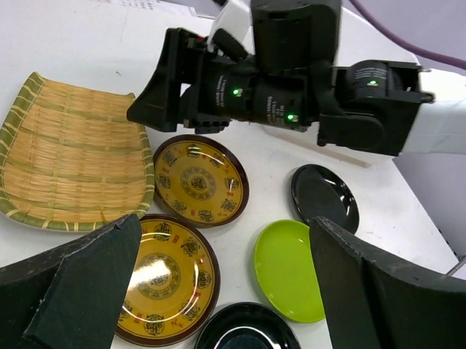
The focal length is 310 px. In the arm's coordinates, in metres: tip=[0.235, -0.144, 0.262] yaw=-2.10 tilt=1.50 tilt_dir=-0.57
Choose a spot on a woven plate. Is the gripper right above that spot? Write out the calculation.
Woven plate: pixel (70, 168)
Spot straight below the gripper: (122, 317)
Error right in the picture ≈ -0.096 m
Error up in the picture ≈ 0.156 m
Picture right, in the arm's axes = (cos(yaw), sin(yaw)) = (cos(-2.10), sin(-2.10)) = (-0.505, -0.863)
Picture up, in the arm's axes = (-sin(yaw), cos(yaw)) = (0.863, -0.505)
Move = error right · picture right + error up · picture up = -0.096 · (-0.505, -0.863) + 0.156 · (0.863, -0.505) = (0.183, 0.004) m
Goal = tip + move = (0.235, -0.144) + (0.183, 0.004) = (0.418, -0.140) m
Length of the move = √(0.183² + 0.004²) = 0.183 m
Lined up (within 0.02 m)? 0.183 ≥ 0.02, so no
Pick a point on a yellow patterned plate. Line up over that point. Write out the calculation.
Yellow patterned plate: pixel (172, 293)
Spot straight below the gripper: (122, 317)
Error right in the picture ≈ 0.051 m
Error up in the picture ≈ 0.032 m
Picture right, in the arm's axes = (cos(yaw), sin(yaw)) = (cos(-2.10), sin(-2.10)) = (-0.505, -0.863)
Picture up, in the arm's axes = (-sin(yaw), cos(yaw)) = (0.863, -0.505)
Move = error right · picture right + error up · picture up = 0.051 · (-0.505, -0.863) + 0.032 · (0.863, -0.505) = (0.002, -0.060) m
Goal = tip + move = (0.235, -0.144) + (0.002, -0.060) = (0.237, -0.204) m
Length of the move = √(0.002² + (-0.060)²) = 0.060 m
Lined up before the move (within 0.02 m)? 0.060 ≥ 0.02, so no
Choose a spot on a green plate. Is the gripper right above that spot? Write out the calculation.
Green plate: pixel (283, 259)
Spot straight below the gripper: (122, 317)
Error right in the picture ≈ 0.210 m
Error up in the picture ≈ 0.102 m
Picture right, in the arm's axes = (cos(yaw), sin(yaw)) = (cos(-2.10), sin(-2.10)) = (-0.505, -0.863)
Picture up, in the arm's axes = (-sin(yaw), cos(yaw)) = (0.863, -0.505)
Move = error right · picture right + error up · picture up = 0.210 · (-0.505, -0.863) + 0.102 · (0.863, -0.505) = (-0.018, -0.233) m
Goal = tip + move = (0.235, -0.144) + (-0.018, -0.233) = (0.217, -0.377) m
Length of the move = √((-0.018)² + (-0.233)²) = 0.234 m
Lined up (within 0.02 m)? 0.234 ≥ 0.02, so no
